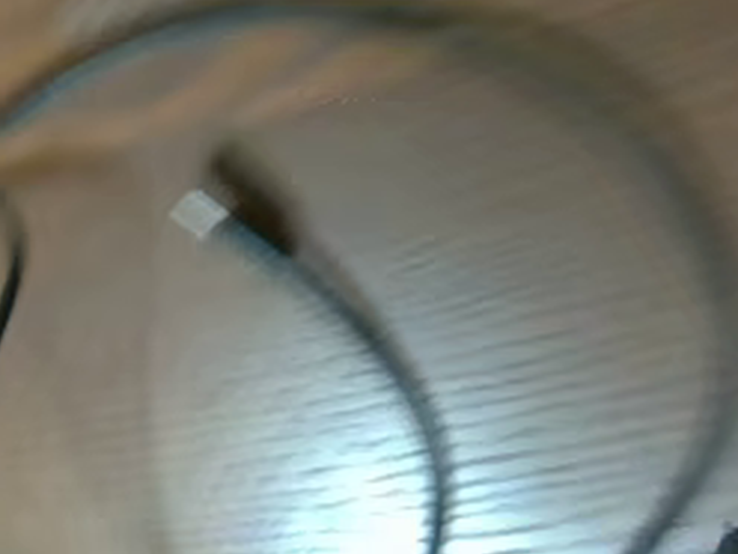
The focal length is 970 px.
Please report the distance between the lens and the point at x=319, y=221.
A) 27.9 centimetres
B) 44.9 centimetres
A
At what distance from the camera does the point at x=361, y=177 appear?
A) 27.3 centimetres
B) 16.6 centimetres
A
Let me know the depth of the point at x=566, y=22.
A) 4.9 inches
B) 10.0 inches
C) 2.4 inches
B
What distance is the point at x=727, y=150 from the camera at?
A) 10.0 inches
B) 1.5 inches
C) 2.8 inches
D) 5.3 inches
A
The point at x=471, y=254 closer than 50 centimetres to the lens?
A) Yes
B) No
A
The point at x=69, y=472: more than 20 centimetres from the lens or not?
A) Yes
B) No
A
